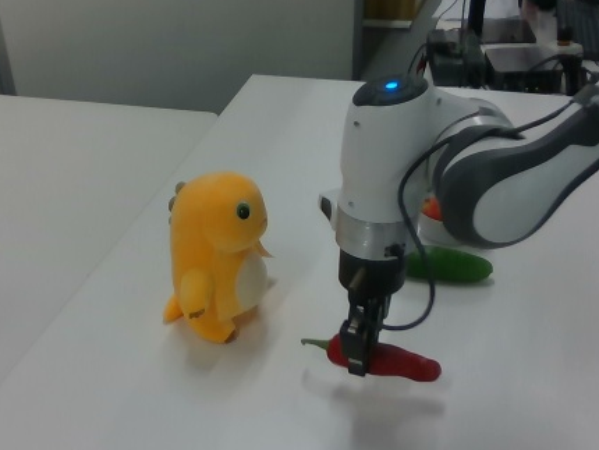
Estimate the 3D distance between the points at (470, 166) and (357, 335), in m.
0.238
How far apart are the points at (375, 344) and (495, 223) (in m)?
0.303
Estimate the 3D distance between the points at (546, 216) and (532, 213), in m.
0.022
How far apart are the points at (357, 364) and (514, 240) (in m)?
0.276
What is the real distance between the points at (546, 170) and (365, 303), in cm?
25.3
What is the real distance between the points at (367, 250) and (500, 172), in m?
0.175
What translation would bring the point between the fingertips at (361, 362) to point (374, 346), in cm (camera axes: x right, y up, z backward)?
1.5, 2.1, 0.0
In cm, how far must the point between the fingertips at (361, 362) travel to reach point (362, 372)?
2.7
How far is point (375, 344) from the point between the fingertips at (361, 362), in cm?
2.8
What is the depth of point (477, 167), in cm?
76.7
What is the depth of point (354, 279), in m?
0.931
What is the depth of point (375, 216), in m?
0.866
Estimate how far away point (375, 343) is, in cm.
104.0
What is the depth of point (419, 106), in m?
0.803
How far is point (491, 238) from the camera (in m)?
0.782
